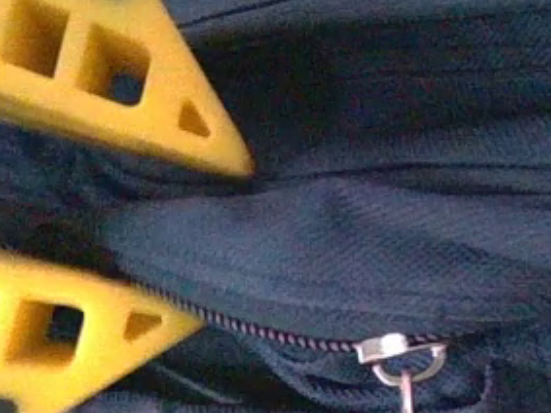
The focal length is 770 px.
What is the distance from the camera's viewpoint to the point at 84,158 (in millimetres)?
148

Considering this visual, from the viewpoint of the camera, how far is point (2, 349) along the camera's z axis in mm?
119

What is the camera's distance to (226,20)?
0.140m

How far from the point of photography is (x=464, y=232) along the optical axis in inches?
3.97

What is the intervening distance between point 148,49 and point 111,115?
0.012 m

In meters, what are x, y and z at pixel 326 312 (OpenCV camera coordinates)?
(0.007, 0.015, 0.105)

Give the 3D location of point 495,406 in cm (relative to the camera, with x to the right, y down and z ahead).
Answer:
(3.0, 2.7, 10.0)

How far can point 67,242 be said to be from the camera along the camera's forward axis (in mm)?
138

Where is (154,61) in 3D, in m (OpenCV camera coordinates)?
(-0.018, -0.022, 0.125)

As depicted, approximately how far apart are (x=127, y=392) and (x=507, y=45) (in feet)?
0.305

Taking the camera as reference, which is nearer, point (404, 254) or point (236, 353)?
point (404, 254)

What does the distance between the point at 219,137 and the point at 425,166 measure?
0.111 ft

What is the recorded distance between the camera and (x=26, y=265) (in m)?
0.120

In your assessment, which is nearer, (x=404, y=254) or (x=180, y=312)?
(x=404, y=254)

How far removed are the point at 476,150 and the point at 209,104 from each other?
4.3 centimetres

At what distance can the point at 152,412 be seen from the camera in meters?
0.142

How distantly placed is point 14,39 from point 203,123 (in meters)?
0.029

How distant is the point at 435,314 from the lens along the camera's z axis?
0.099 metres

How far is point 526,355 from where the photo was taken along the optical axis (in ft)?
0.333
